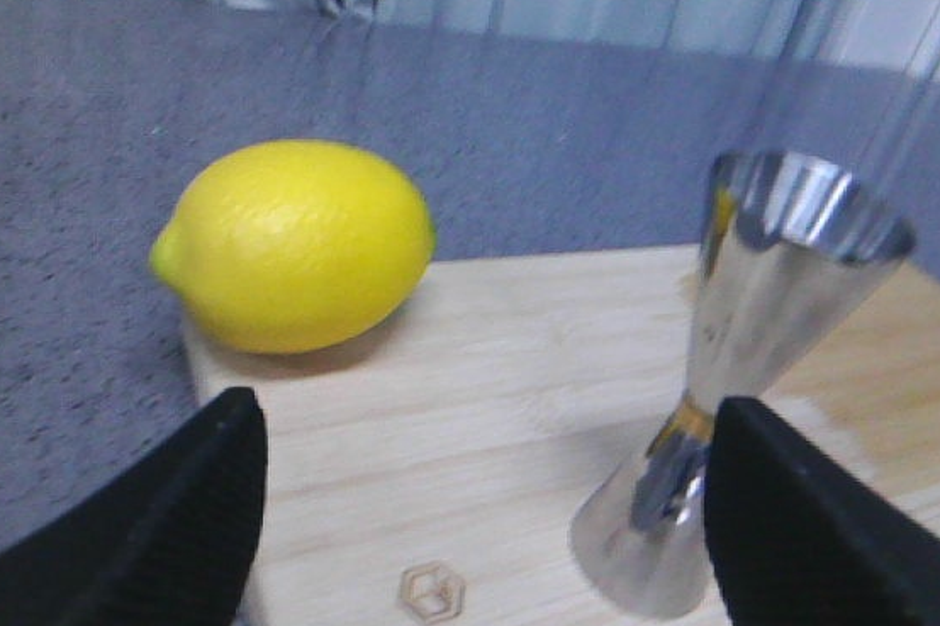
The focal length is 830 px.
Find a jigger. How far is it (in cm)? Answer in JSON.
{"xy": [774, 258], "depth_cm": 17.8}
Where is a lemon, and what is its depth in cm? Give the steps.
Pixel: (299, 238)
Opposite edges: (197, 322), (391, 164)
Size in the image = sqrt((391 - 197)^2 + (322 - 164)^2) = 250 px
True size ≈ 7.8 cm
Distance from the camera = focal length * true size / size in the image = 830 * 7.8 / 250 = 25.9 cm
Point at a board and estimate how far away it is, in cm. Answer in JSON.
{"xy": [447, 436], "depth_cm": 26.3}
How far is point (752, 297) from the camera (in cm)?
18.7
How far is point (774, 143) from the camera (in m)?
0.639
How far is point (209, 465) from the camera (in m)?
0.091
